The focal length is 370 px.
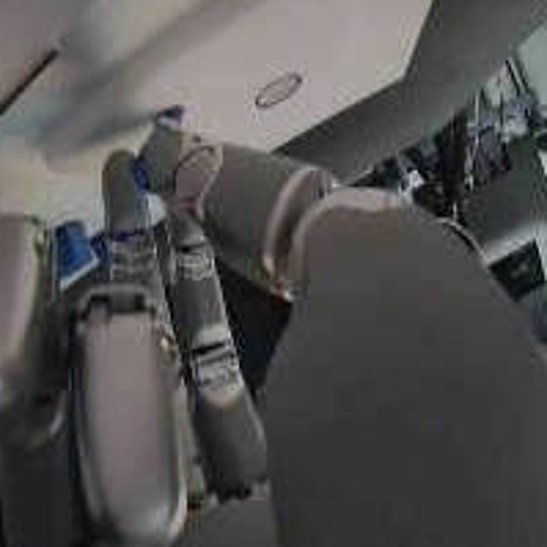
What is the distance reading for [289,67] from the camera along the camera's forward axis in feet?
0.479

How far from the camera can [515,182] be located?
1366 mm

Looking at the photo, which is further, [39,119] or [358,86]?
[358,86]

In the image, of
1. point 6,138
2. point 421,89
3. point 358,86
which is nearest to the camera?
point 6,138

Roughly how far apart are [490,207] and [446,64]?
1.422 m

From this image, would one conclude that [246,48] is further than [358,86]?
No

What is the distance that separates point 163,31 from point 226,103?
0.176ft

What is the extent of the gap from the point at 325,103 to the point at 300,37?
0.088 m

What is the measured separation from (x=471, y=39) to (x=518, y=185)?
1458mm

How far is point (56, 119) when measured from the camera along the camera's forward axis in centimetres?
10.0

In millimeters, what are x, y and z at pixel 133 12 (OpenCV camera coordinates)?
(-35, -52, 80)

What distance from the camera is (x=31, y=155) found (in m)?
0.107

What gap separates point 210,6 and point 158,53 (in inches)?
0.72

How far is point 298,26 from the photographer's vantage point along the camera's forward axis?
120 millimetres

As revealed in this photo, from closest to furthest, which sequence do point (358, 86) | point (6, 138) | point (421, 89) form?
point (6, 138) < point (358, 86) < point (421, 89)

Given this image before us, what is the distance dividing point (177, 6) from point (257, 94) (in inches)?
2.71

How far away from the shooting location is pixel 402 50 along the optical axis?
193 millimetres

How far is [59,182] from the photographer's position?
132 mm

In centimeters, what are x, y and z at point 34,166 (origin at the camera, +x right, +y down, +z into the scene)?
(-8.5, -3.0, 11.3)

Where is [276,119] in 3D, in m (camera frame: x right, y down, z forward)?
(0.001, -0.067, 0.193)

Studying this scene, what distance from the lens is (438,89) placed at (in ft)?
1.079

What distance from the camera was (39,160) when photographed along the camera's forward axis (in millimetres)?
112

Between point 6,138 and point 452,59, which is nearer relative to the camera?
point 6,138
